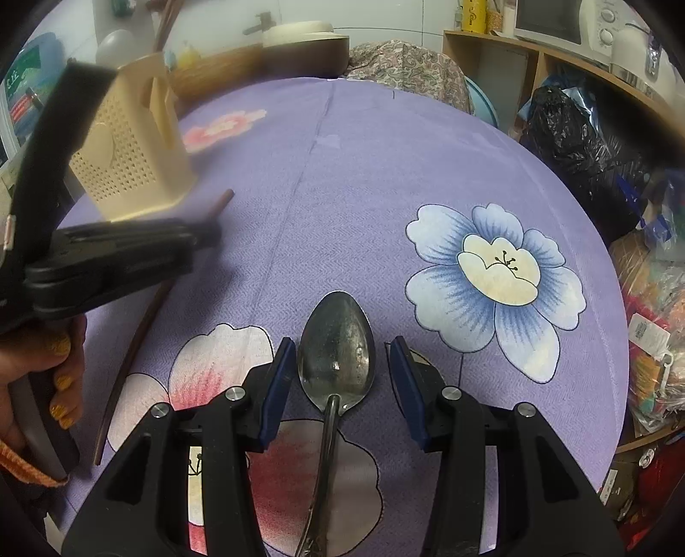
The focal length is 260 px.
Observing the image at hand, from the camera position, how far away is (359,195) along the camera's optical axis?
20.2 centimetres

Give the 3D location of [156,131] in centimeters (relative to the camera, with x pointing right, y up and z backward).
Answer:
(-16.2, 12.6, -16.0)

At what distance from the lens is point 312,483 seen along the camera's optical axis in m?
0.089

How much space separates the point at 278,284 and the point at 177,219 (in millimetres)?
137

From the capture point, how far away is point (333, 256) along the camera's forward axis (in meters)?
0.165

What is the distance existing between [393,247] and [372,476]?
0.433 feet

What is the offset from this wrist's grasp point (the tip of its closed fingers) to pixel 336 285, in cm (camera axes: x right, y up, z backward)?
(-0.5, 3.1, -2.3)

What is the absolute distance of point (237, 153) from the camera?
0.269m

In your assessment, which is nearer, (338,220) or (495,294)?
(495,294)

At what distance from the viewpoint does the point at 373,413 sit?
10.8cm

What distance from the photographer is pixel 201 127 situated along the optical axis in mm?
366

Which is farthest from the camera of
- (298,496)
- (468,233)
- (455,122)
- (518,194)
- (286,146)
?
(455,122)

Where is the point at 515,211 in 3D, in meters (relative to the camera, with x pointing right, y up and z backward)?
(0.148, 0.055, -0.185)

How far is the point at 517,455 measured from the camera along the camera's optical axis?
0.048 m

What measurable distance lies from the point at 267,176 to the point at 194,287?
128 millimetres

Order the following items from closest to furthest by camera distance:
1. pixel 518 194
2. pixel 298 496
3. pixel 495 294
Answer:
pixel 298 496 → pixel 495 294 → pixel 518 194

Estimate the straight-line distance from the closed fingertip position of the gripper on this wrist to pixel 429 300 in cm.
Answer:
5.4

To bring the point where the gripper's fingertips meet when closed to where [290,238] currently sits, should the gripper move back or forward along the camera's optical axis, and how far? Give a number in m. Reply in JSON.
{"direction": "forward", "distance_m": 0.047}

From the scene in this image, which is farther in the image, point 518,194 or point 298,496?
point 518,194

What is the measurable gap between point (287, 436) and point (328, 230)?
13.1cm

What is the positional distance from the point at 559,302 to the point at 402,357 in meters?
0.127

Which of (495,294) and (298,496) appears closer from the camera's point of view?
(298,496)

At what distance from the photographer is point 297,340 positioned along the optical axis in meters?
0.132

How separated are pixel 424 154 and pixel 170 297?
25.9cm

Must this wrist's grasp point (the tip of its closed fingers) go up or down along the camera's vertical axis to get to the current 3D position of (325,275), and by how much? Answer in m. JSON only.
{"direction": "up", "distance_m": 0.037}

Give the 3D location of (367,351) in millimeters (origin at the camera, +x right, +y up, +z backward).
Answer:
(11, -32, -111)

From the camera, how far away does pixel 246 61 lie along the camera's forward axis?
547 mm
